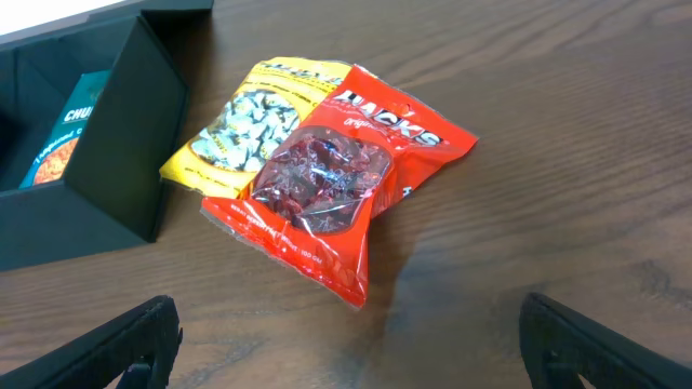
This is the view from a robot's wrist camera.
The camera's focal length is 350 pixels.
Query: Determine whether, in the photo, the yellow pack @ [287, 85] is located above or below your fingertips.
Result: In the photo, the yellow pack @ [287, 85] is above the fingertips.
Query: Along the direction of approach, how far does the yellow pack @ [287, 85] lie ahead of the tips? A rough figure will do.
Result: Roughly 9in.
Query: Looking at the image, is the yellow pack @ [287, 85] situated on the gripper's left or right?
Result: Looks like left.
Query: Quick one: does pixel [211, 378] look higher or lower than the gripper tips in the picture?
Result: Pixel [211, 378] is lower in the picture.
